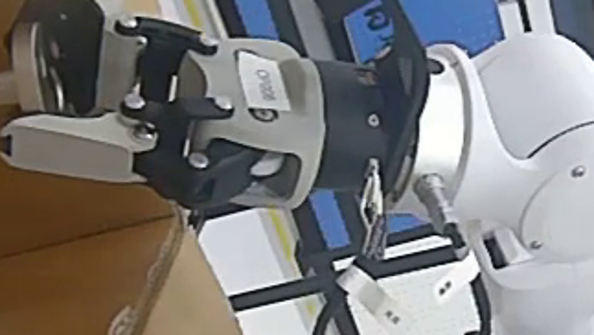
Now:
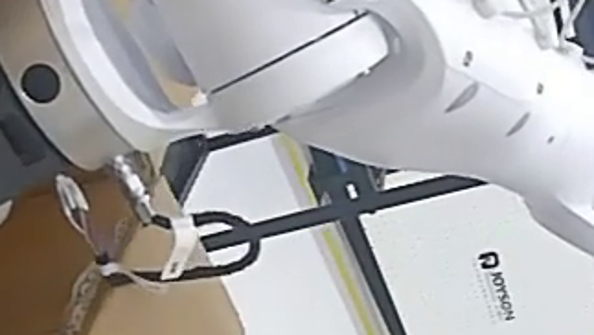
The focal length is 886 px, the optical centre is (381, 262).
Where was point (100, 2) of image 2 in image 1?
moved
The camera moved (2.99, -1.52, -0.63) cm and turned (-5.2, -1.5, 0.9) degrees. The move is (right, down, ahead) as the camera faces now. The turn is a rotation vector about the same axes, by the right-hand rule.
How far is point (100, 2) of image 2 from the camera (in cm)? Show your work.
Match in image 1: it moved, so can't triangulate
Depth ≈ 32.5 cm
